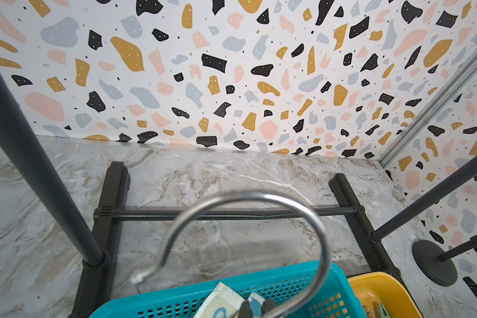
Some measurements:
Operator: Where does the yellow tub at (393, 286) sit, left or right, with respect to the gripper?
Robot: right
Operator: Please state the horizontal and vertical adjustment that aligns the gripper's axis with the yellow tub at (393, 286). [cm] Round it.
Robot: 27 right, 26 down
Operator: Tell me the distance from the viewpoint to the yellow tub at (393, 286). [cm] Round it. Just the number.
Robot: 42
